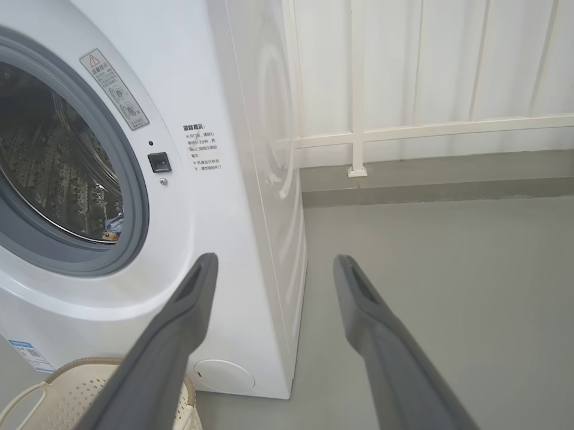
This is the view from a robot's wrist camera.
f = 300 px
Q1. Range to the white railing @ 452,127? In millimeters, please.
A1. Looks like 970 millimeters.

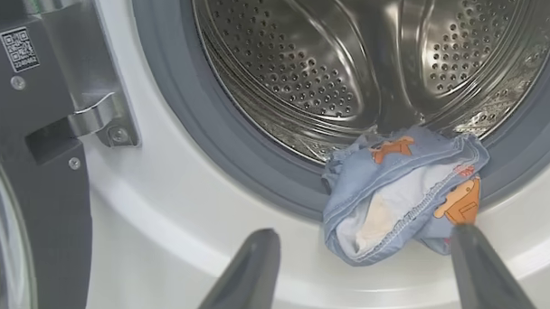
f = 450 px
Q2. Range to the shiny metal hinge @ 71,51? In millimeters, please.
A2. Looks like 287 millimeters.

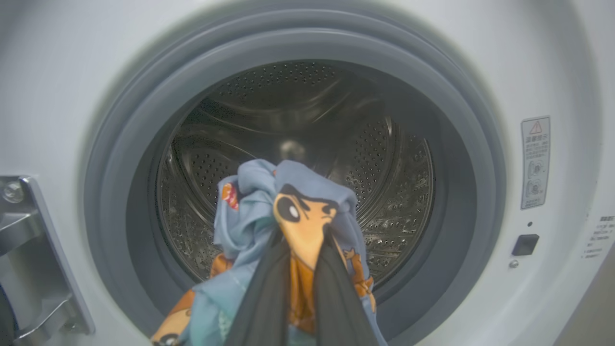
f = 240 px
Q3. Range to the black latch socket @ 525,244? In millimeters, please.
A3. Looks like 207 millimeters.

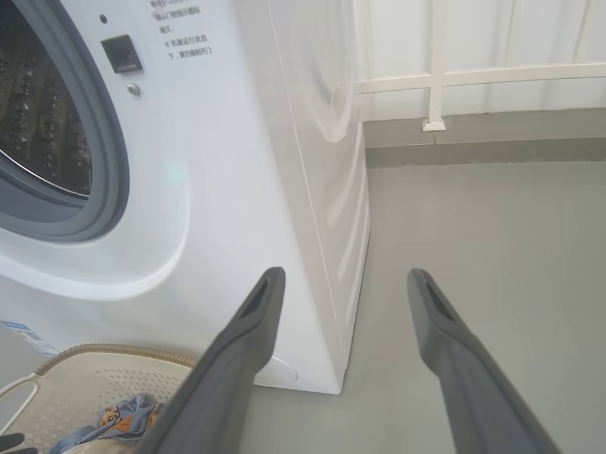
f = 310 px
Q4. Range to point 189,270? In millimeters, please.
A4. Looks like 309 millimeters.

